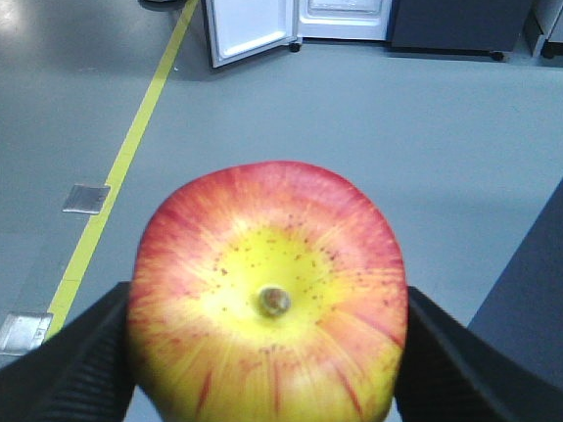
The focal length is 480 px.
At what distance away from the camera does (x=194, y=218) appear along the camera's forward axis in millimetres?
114

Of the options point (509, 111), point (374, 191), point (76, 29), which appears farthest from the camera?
point (76, 29)

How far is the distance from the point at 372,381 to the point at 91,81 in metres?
2.042

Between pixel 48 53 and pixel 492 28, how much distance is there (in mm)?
1806

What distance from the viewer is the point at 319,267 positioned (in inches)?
4.39

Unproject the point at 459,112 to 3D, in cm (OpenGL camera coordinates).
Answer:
(64.3, 35.8, -176.2)

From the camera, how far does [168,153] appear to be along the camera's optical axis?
1628mm

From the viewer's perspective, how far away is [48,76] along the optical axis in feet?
6.282

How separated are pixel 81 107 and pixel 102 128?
162mm

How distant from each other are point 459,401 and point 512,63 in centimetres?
215.3

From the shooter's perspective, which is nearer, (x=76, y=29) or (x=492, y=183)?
(x=492, y=183)

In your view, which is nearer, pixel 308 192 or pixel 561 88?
pixel 308 192

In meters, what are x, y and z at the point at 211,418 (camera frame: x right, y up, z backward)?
(-0.012, -0.037, -0.087)

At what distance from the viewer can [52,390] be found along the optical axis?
7.6 cm

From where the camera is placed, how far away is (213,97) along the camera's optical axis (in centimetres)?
182.0

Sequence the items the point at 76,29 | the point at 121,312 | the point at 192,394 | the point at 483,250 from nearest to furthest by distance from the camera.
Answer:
the point at 192,394 → the point at 121,312 → the point at 483,250 → the point at 76,29

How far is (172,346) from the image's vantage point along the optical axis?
8.9 centimetres

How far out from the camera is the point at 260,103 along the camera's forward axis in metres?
1.798

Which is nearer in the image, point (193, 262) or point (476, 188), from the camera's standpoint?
point (193, 262)

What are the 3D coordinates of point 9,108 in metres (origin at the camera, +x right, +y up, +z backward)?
(-1.020, 0.386, -1.791)

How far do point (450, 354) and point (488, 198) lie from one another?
5.026 feet

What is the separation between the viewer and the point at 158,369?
79mm

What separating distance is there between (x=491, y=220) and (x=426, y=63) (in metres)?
0.811
